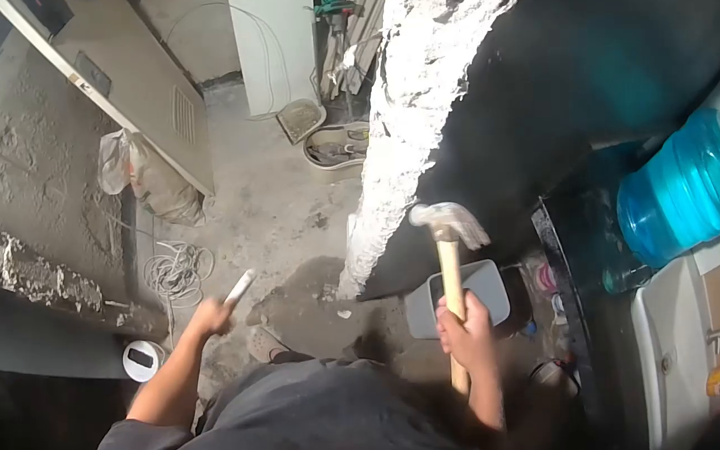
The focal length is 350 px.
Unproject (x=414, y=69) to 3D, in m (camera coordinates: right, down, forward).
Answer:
(0.062, -0.166, 0.343)

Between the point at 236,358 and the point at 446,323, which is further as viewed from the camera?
the point at 236,358

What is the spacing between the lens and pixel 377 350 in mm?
1442

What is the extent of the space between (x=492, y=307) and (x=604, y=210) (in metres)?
0.547

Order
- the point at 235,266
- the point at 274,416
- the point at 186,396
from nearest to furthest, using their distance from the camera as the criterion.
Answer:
the point at 274,416 → the point at 186,396 → the point at 235,266

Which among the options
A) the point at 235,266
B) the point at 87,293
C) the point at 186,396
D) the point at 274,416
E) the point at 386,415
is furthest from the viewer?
the point at 235,266

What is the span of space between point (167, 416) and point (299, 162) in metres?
1.593

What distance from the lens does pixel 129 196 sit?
1.588 metres

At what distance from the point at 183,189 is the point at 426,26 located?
146.0cm

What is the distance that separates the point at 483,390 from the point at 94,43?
55.78 inches

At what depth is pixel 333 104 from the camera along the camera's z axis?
2.035 metres

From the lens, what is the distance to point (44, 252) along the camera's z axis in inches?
30.47

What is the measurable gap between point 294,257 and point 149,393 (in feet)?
3.996

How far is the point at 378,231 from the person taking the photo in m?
0.734

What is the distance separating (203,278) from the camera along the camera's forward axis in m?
1.564

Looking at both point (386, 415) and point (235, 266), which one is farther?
point (235, 266)

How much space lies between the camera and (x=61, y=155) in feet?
3.071

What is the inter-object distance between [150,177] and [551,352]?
6.444 ft

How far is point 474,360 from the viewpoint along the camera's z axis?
0.424 meters

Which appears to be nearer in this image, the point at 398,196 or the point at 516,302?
the point at 398,196

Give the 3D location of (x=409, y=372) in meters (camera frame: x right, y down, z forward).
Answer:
(0.232, 0.653, 1.423)

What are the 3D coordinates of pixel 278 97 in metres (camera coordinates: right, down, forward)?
(-0.443, -0.713, 1.785)

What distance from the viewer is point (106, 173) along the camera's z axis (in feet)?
3.830
